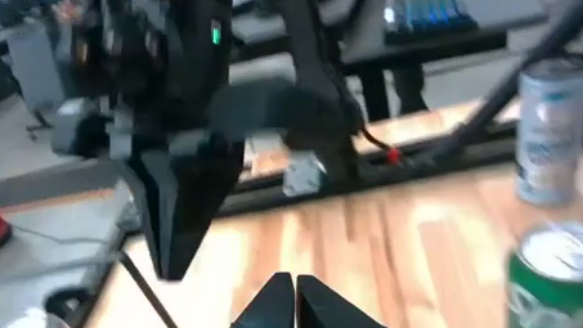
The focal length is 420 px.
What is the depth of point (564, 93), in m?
0.384
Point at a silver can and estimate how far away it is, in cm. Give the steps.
Position in the image: (551, 126)
Endpoints: (550, 205), (558, 54)
Size in pixels = sqrt((558 - 550)**2 + (205 - 54)**2) = 151 px
Actual size ~ 15.9 cm
Depth = focal length * actual size / size in pixels = 420 * 15.9 / 151 = 44.2 cm
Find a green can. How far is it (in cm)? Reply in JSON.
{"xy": [561, 299], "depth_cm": 27.1}
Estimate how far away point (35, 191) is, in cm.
314.1
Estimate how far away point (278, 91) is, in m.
0.165
